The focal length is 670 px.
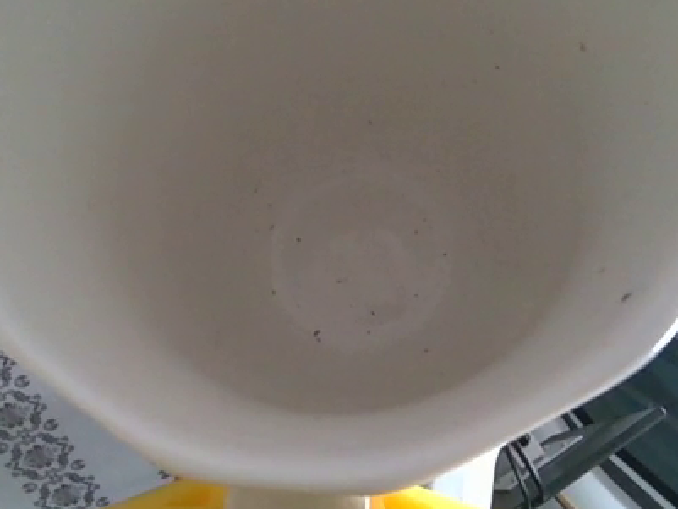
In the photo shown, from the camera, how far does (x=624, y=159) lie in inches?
3.31

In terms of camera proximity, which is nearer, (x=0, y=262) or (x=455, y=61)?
(x=0, y=262)

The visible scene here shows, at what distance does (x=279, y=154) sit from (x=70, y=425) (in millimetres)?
645

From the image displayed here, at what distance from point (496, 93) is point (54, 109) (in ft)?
0.218

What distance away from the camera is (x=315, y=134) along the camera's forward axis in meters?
0.127

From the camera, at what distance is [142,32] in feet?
0.322

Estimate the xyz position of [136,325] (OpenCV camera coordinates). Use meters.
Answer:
(-0.030, 0.010, 0.096)

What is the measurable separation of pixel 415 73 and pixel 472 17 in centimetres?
1.6

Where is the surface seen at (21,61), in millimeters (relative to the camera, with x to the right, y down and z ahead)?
(-39, -24, 80)

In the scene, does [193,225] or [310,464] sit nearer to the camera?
[310,464]

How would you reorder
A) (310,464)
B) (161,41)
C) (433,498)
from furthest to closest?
(161,41) > (433,498) > (310,464)

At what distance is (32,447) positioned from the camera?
672 millimetres

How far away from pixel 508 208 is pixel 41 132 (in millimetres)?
74

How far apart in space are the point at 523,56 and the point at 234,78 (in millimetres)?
47

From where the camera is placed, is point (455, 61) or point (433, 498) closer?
point (433, 498)

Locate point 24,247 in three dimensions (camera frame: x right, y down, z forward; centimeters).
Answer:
(-3.8, -0.1, 7.7)

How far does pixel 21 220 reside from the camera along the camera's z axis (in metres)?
0.079

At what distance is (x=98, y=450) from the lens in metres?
0.699

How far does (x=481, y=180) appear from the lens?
11.8cm

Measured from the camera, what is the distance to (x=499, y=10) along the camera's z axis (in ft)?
0.322

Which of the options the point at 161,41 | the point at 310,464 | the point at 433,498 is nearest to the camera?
the point at 310,464

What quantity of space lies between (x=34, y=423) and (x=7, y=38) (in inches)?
26.71

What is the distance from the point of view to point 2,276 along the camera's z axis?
6.9cm
